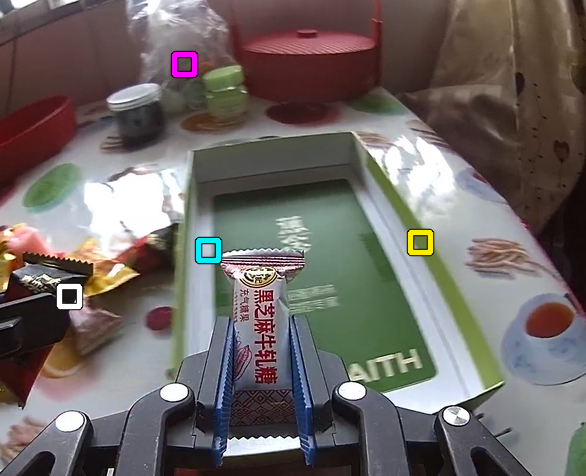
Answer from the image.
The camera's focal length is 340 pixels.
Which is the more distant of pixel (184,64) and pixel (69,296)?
Pixel (184,64).
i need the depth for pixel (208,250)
243mm.
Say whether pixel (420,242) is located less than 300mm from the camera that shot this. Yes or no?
Yes.
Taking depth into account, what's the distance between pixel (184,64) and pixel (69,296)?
434mm.
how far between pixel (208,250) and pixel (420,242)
147mm.
